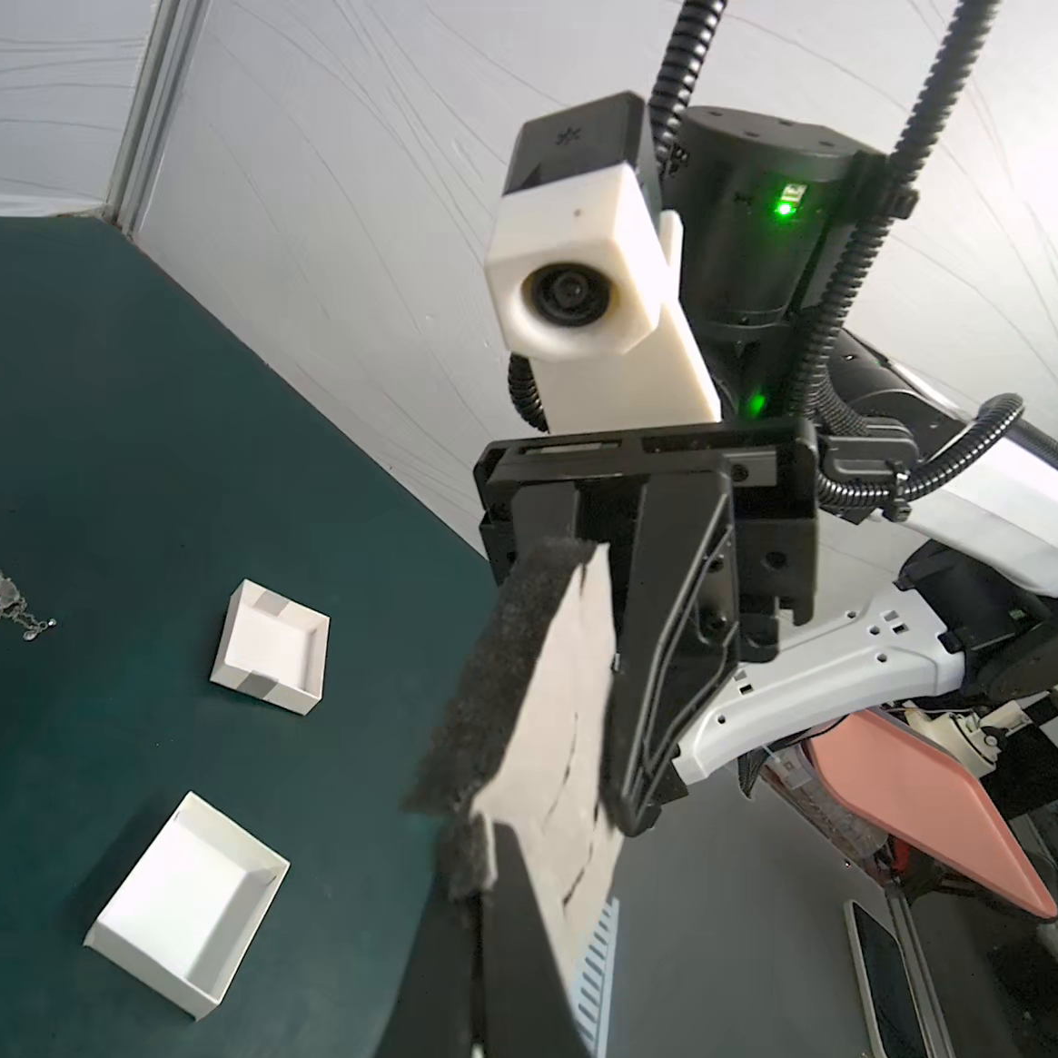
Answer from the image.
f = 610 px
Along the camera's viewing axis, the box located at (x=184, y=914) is 33.6 centimeters out.
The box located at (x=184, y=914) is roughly 7.5 centimeters across.
